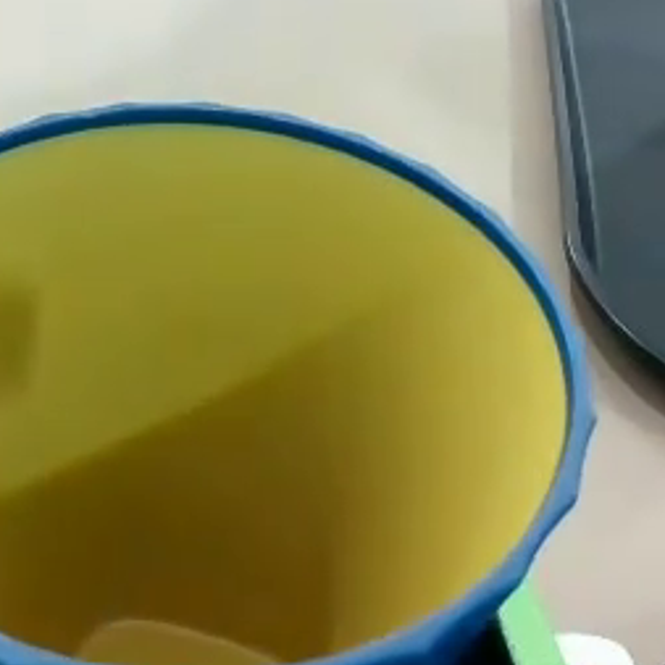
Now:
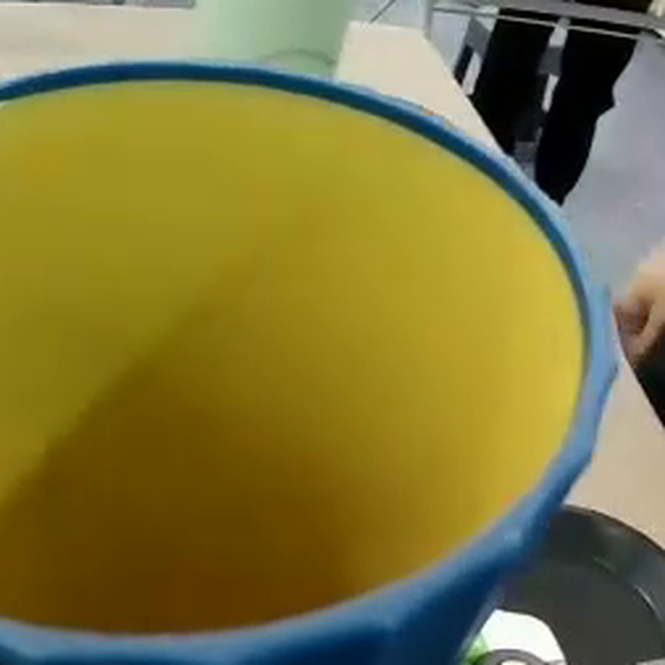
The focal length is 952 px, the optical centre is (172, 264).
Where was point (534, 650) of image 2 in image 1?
on the gripper
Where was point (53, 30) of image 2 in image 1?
out of view
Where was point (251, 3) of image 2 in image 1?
out of view
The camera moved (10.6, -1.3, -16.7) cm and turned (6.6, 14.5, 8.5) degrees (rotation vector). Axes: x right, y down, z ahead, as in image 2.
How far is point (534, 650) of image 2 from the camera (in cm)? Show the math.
In image 1: it moves with the camera, so can't triangulate
Estimated depth: about 9.6 cm
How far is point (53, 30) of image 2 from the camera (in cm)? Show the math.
In image 1: out of view, so can't triangulate
Estimated depth: about 80.9 cm
